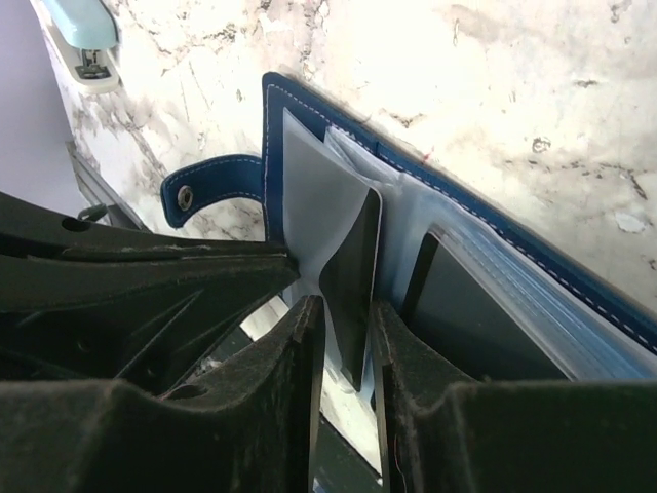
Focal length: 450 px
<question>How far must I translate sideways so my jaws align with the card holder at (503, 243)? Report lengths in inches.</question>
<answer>right: 1.5</answer>
